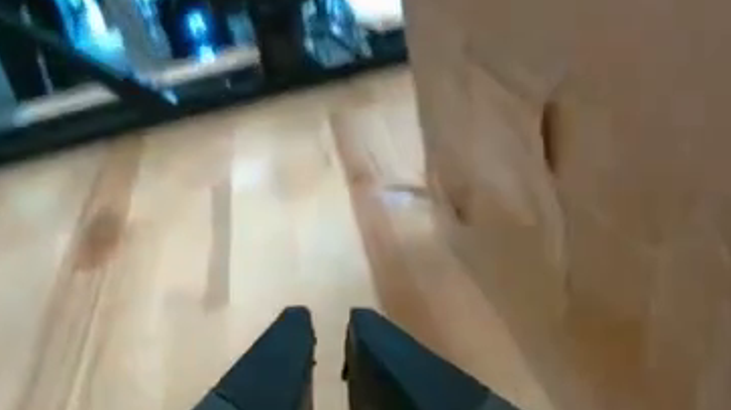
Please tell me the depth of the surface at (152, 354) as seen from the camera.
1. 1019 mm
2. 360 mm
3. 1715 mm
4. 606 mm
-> 2. 360 mm
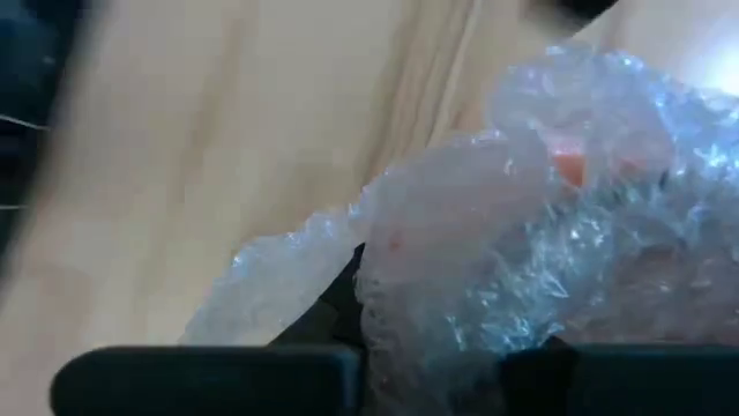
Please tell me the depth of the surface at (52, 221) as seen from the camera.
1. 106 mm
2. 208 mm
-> 2. 208 mm
